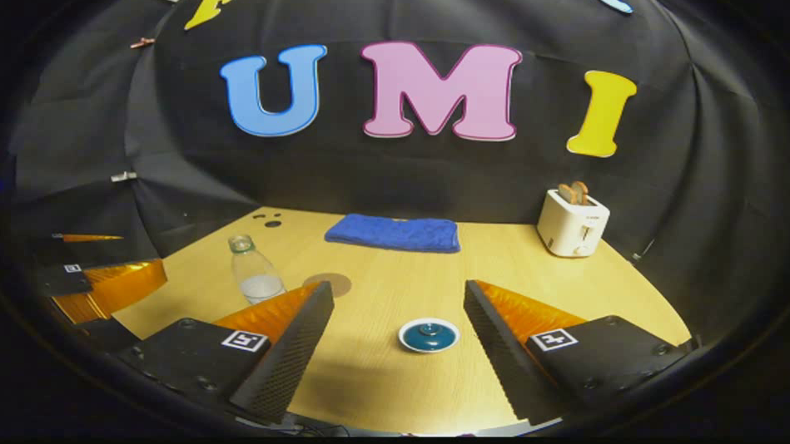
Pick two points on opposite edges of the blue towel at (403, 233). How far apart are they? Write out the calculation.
True span ~ 34.3 cm
Opposite edges: (331, 229), (457, 237)
Span in the image = sqrt((457 - 331)**2 + (237 - 229)**2) = 126 px
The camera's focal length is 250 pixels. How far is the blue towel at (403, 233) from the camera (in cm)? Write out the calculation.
Depth = focal length * true span / span in the image = 250 * 34.3 / 126 = 68.1 cm
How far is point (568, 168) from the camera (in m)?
0.579
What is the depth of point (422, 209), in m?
0.716
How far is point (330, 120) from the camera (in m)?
0.581
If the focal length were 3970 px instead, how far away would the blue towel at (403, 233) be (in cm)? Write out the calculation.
Depth = focal length * true span / span in the image = 3970 * 34.3 / 126 = 1080.7 cm
